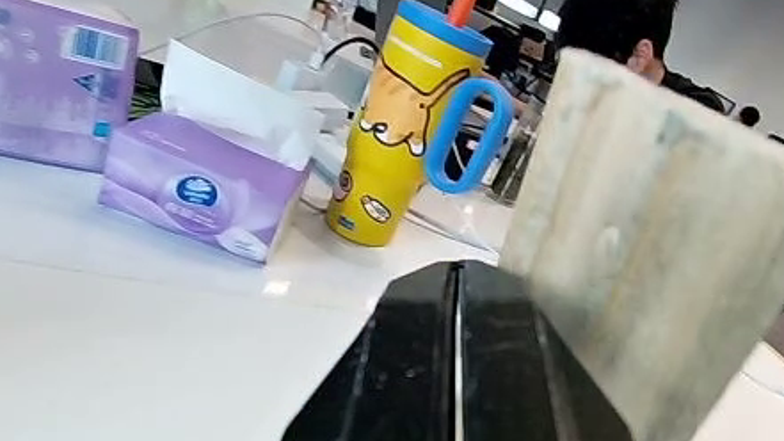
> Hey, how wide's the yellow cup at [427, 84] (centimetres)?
About 11.5 cm.
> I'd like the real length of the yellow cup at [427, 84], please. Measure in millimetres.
201 mm end to end.
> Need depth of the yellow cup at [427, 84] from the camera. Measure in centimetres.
I'd say 41.9 cm.
